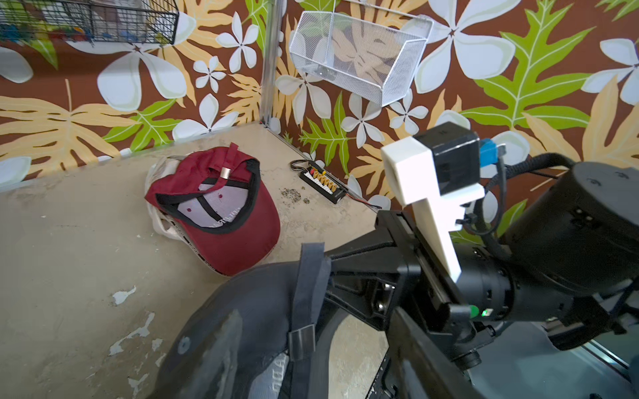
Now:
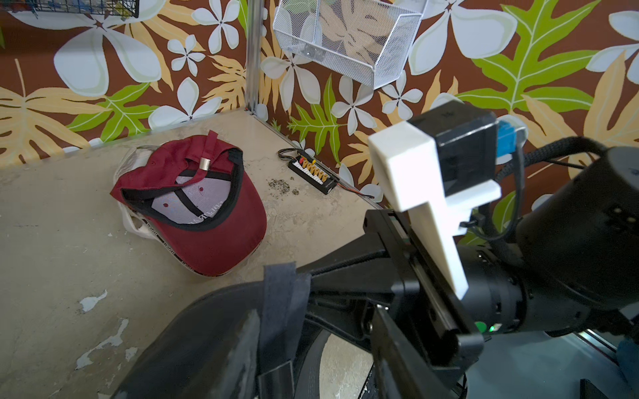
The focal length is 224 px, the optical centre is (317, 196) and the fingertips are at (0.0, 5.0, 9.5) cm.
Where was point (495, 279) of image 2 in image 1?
[486, 271]
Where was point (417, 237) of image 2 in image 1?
[419, 231]
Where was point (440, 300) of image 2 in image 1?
[438, 282]
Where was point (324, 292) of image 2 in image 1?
[342, 272]
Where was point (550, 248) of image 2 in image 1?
[532, 245]
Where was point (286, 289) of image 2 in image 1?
[316, 264]
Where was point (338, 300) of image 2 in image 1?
[351, 284]
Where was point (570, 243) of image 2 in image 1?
[545, 240]
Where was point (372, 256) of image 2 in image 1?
[382, 245]
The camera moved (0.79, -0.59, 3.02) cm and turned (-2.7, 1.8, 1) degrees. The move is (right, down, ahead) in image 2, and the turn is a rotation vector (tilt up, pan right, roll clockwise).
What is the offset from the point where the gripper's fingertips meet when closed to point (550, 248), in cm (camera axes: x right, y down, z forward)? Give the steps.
In image 1: (532, 245)
Lens distortion: small
With the camera's turn undone = (532, 245) rotated by (2.7, -1.8, -1) degrees = (518, 229)
Shift in x = 518 - 550 = -32 px
Pixels from centre = 518 - 317 = 201 px
Depth = (focal length * move right - pixels from centre * move ahead) / shift = (224 * 0.79 - 201 * 3.02) / (-32) = (176.96 - 607.02) / (-32) = -430.06 / (-32) = 13.4 cm
Right of the camera ≈ 14.0 cm
Down from the camera ≈ 2.9 cm
Offset = (right, down, depth) - fingertips = (14.0, 2.9, 13.4) - (0.0, 5.0, 9.5) = (14.0, -2.1, 3.9) cm
Between the fingers? no
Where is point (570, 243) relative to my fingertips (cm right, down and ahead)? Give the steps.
In image 1: (545, 240)
Lens distortion: small
With the camera's turn undone = (545, 240) rotated by (2.7, -1.8, -1) degrees = (530, 224)
Shift in x = 530 - 570 = -40 px
Pixels from centre = 530 - 317 = 213 px
Depth = (focal length * move right - pixels from centre * move ahead) / shift = (224 * 0.79 - 213 * 3.02) / (-40) = (176.96 - 643.26) / (-40) = -466.3 / (-40) = 11.7 cm
Right of the camera ≈ 13.3 cm
Down from the camera ≈ 2.3 cm
Offset = (right, down, depth) - fingertips = (13.3, 2.3, 11.7) - (0.0, 5.0, 9.5) = (13.3, -2.7, 2.2) cm
Between the fingers? no
